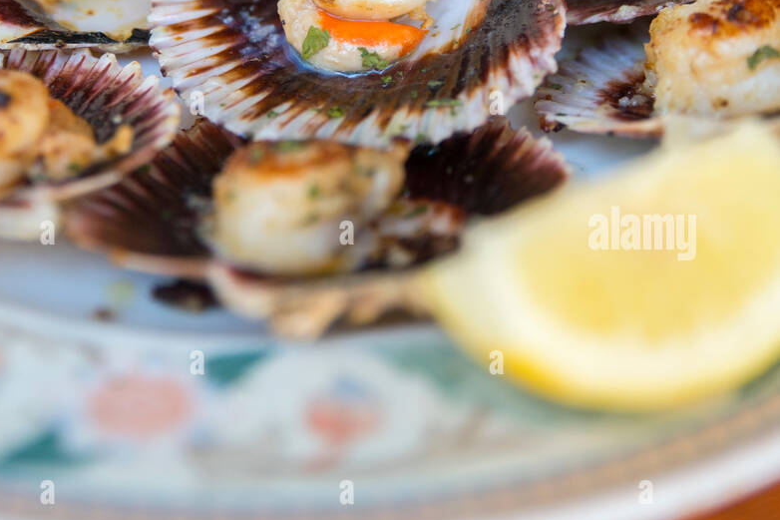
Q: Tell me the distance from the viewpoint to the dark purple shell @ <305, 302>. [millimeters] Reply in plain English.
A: The distance from the camera to the dark purple shell @ <305, 302> is 226 millimeters.
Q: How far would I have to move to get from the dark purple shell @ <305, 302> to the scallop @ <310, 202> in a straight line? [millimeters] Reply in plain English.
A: Going straight from the dark purple shell @ <305, 302> to the scallop @ <310, 202> covers 16 millimeters.
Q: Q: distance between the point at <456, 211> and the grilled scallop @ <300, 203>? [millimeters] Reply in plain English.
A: Going straight from the point at <456, 211> to the grilled scallop @ <300, 203> covers 21 millimeters.
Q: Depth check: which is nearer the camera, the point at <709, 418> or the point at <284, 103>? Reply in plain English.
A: Of the point at <709, 418> and the point at <284, 103>, the camera is closer to the point at <709, 418>.
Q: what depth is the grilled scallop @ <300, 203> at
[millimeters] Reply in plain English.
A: The range from the camera to the grilled scallop @ <300, 203> is 238 millimeters.
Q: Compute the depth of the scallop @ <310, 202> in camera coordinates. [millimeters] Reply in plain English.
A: The camera sees the scallop @ <310, 202> at a depth of 238 millimeters.
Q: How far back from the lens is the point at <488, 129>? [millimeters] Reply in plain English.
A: The camera sees the point at <488, 129> at a depth of 258 millimeters.
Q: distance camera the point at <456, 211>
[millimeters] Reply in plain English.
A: Relative to the camera, the point at <456, 211> sits at a depth of 244 millimeters.
